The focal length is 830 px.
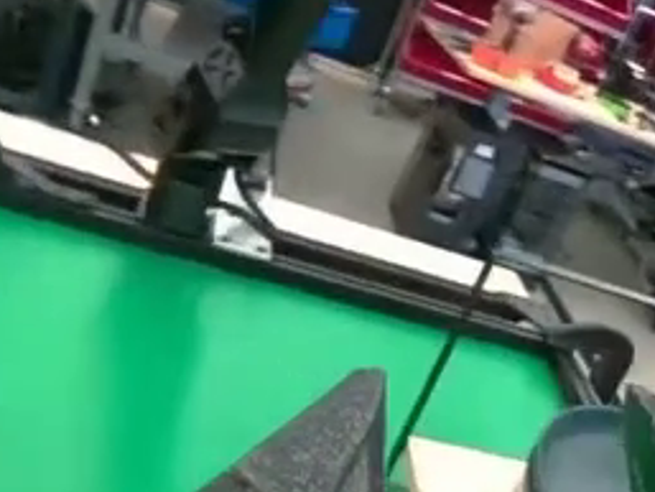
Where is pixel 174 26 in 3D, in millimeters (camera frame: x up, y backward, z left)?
(799, -3086, 547)

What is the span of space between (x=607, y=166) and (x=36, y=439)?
318.8cm

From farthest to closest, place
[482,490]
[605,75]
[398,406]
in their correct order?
[605,75], [398,406], [482,490]

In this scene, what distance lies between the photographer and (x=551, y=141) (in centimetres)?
311.2

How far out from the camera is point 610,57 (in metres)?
3.36

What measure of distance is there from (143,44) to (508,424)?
99.05 inches

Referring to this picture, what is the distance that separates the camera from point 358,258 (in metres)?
0.77

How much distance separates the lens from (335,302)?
0.70m

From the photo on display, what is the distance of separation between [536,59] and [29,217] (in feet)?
8.90

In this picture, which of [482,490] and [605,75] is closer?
[482,490]

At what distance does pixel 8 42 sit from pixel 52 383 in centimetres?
259.3

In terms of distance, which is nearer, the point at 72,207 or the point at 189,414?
the point at 189,414

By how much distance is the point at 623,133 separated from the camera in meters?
2.89

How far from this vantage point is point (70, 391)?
0.50 meters

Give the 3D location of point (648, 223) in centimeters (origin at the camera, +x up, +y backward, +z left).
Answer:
(10.6, -367.2, -148.6)

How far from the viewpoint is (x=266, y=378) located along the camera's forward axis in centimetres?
57.4

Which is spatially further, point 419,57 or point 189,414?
point 419,57

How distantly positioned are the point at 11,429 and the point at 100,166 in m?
0.34

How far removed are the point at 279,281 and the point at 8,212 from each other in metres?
0.21

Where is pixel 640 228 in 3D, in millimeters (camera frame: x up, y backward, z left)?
(82, -3680, -1452)

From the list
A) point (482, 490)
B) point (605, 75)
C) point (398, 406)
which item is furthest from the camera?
point (605, 75)

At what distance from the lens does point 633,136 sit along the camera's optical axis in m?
2.90

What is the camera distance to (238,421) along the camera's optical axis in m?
0.52
